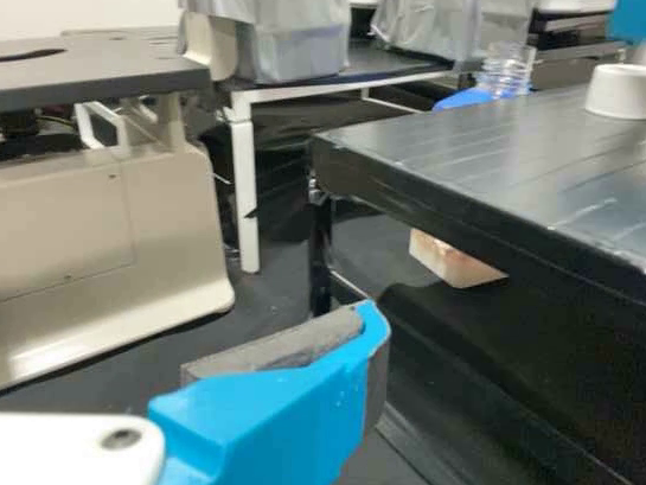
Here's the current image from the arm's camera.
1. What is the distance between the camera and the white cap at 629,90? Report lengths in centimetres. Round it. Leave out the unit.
32
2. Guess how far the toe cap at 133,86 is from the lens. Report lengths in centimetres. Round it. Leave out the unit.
Not found.
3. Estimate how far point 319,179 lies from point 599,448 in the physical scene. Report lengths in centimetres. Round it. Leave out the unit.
22
